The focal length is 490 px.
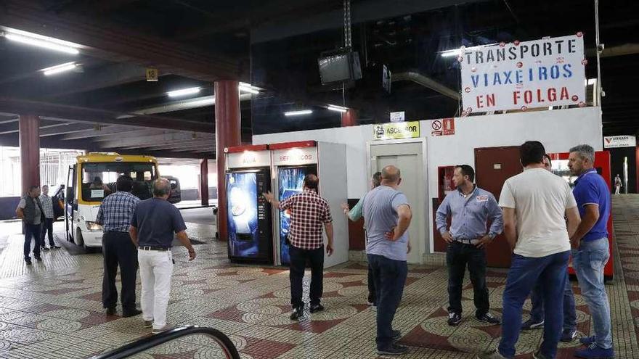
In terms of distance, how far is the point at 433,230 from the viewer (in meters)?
8.45

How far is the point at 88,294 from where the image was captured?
726 centimetres

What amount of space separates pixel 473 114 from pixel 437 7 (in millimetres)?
2142

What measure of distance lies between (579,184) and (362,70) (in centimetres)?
738

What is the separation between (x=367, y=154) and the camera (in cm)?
905

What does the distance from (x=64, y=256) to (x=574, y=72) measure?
11167mm

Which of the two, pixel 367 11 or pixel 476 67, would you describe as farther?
pixel 367 11

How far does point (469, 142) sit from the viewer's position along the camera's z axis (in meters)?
8.12

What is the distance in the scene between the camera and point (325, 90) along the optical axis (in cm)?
1466

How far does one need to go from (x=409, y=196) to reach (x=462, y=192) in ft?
11.9

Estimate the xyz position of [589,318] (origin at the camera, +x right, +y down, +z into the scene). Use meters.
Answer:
(2.83, 1.46, 5.10)

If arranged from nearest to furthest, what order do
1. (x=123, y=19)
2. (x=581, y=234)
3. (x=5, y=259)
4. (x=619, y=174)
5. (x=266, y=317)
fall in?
(x=581, y=234)
(x=266, y=317)
(x=123, y=19)
(x=5, y=259)
(x=619, y=174)

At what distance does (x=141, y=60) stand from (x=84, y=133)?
16.8 m

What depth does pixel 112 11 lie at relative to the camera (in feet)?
29.3

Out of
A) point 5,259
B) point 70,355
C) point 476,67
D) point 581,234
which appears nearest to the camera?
point 581,234

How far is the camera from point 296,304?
5.52 m

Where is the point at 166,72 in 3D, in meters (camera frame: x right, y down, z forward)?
(-3.62, -2.55, 11.52)

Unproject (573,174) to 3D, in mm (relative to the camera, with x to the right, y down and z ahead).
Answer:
(2226, -45, 4262)

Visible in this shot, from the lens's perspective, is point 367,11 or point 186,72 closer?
point 367,11

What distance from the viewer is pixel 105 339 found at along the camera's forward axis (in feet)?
16.5

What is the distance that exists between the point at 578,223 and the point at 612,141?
36.4 meters

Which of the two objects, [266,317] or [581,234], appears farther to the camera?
[266,317]

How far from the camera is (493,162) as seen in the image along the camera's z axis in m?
7.66
